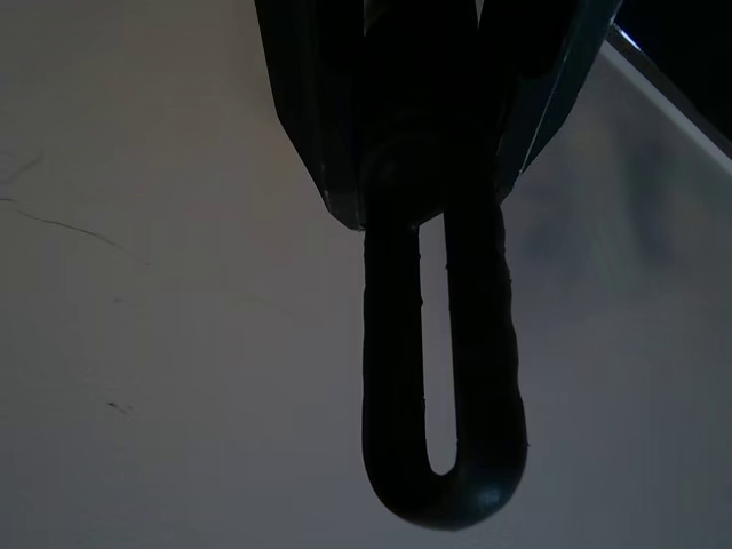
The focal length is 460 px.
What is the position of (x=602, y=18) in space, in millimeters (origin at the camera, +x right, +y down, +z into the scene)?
(31, -32, 60)

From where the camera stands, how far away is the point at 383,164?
0.066m

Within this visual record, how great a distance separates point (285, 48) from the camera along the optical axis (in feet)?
0.213

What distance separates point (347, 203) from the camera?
0.081 meters

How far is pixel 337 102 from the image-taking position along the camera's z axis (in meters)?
0.068

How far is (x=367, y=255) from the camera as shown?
2.71 inches

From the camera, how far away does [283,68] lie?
68mm

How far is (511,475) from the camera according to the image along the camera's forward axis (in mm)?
60

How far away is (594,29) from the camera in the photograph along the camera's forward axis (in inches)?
2.41

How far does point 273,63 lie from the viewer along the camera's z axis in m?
0.068
